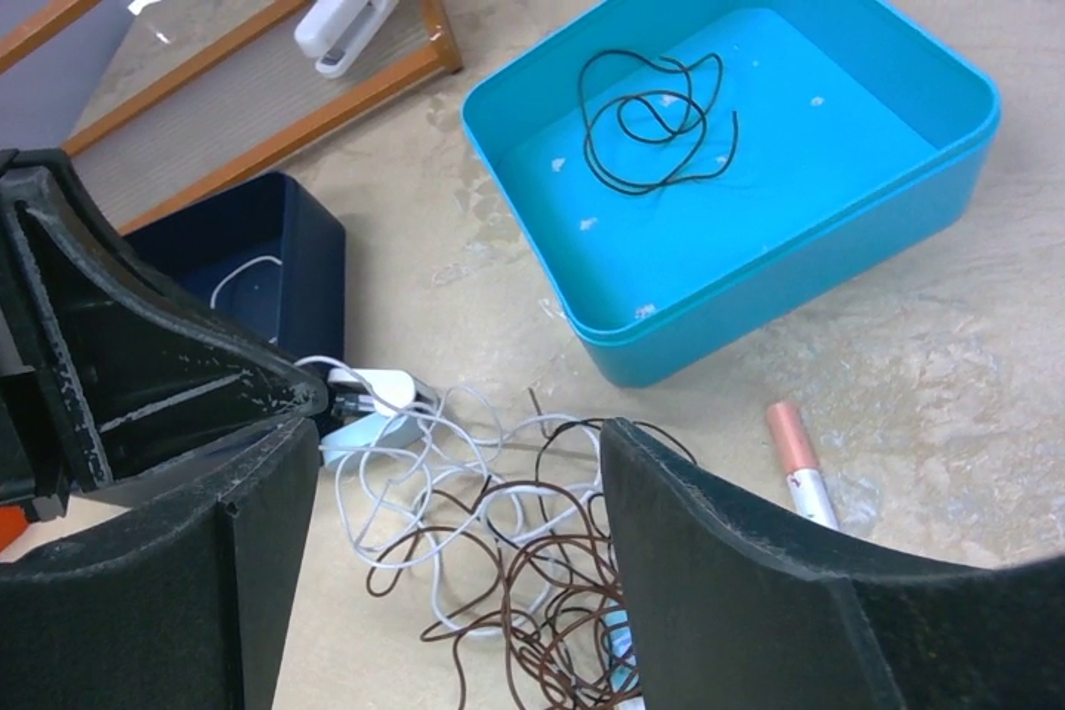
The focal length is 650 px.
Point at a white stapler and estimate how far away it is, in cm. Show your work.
Pixel: (380, 428)
Opposite edges: (378, 445), (380, 370)
Size in the image = sqrt((380 - 378)^2 + (445 - 370)^2) = 75 px
True size: about 4.1 cm
Depth = focal length * true size / size in the image = 650 * 4.1 / 75 = 35.5 cm
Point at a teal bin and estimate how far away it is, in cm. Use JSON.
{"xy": [855, 114], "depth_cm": 31.8}
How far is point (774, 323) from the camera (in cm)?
29.8
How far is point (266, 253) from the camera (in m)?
0.468
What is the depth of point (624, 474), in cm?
12.8
